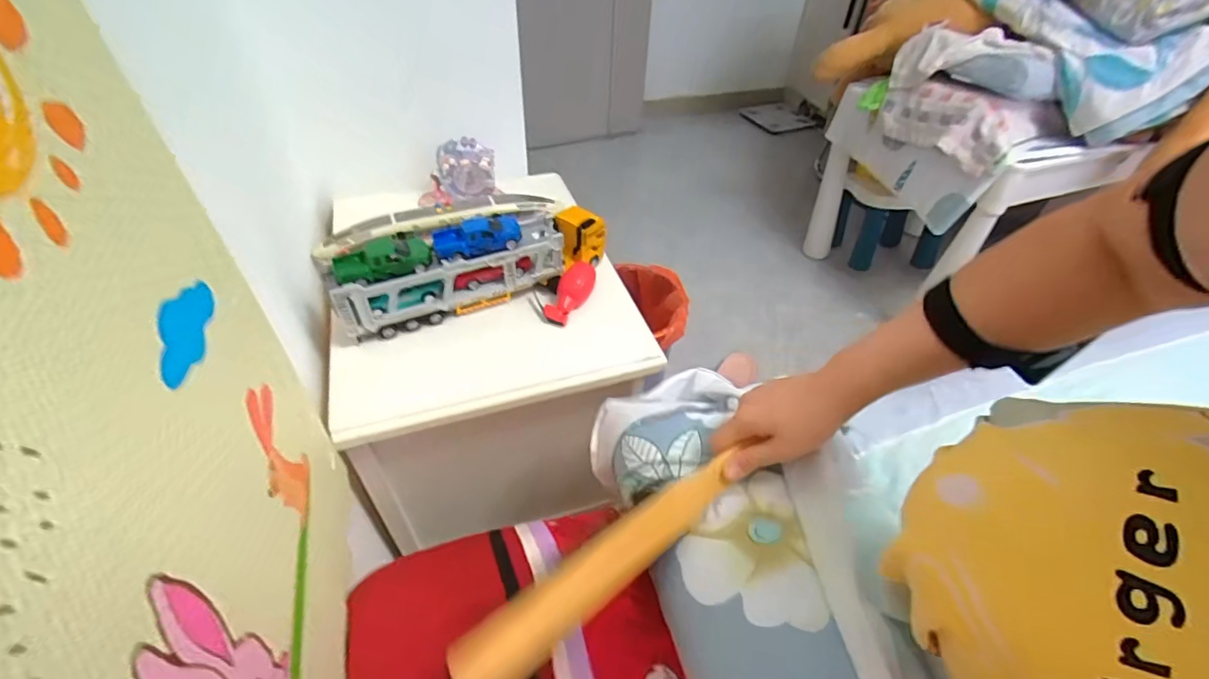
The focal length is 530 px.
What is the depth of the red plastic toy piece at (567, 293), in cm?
71.1
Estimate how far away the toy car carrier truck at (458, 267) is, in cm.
68.7
